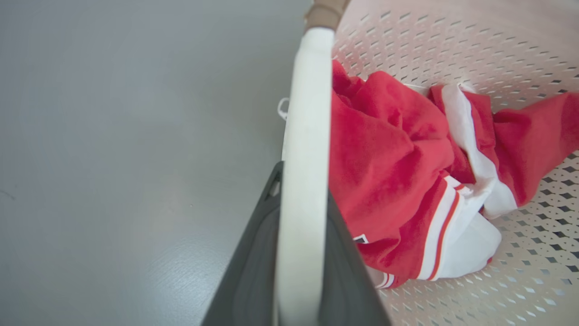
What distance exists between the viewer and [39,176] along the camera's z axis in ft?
0.648
